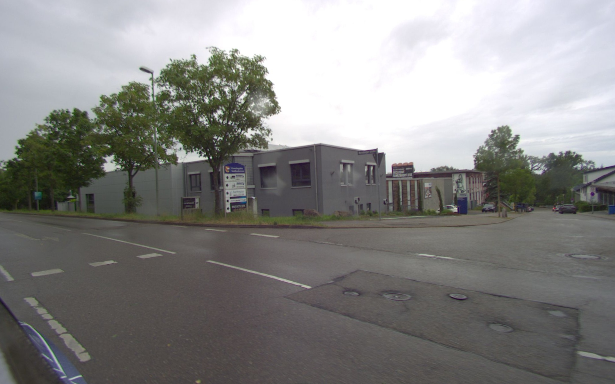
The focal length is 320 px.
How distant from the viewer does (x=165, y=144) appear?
2298 cm

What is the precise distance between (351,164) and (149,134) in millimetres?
16189

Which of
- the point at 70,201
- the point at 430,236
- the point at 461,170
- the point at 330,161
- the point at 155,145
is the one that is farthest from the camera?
the point at 461,170

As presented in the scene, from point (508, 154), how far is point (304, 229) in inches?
919

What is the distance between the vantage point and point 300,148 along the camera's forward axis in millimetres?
25408

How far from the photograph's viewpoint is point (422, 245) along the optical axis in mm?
8342

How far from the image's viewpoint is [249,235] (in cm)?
1113

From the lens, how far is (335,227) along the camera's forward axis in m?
13.0

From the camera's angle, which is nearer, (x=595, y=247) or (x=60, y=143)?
(x=595, y=247)

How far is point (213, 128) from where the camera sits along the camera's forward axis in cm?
1389

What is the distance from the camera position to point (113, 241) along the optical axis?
10.7m

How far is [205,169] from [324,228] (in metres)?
22.6

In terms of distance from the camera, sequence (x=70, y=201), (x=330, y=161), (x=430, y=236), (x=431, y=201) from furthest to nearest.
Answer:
(x=70, y=201) > (x=431, y=201) > (x=330, y=161) > (x=430, y=236)

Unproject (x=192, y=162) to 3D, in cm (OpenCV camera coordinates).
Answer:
(-1173, -293, 3393)

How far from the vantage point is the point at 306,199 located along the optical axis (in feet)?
82.8

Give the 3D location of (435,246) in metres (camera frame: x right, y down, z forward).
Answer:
(3.45, 1.40, 8.34)

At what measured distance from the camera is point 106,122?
20.4m

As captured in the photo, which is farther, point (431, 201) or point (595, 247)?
point (431, 201)

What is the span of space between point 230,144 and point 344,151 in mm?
12047

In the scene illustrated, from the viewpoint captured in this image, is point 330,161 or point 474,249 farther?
point 330,161

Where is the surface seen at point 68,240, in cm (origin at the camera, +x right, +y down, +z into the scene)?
(-819, 169, 1114)

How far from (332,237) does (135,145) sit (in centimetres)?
1581

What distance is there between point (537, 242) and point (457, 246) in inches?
91.8
